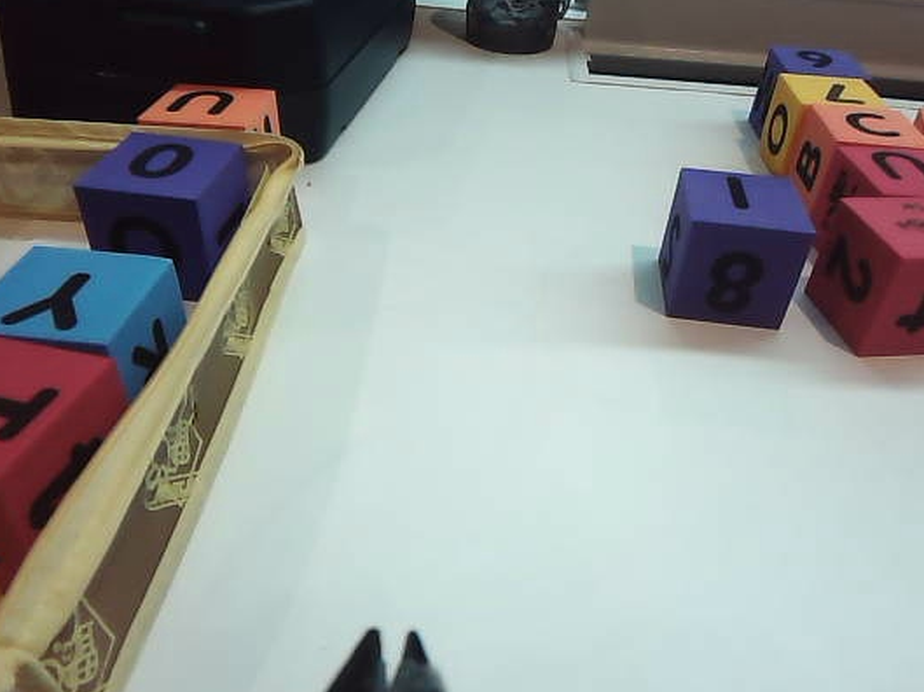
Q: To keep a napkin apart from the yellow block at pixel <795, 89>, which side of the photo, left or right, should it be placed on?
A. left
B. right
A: A
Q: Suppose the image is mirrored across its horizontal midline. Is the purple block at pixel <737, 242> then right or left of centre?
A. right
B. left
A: A
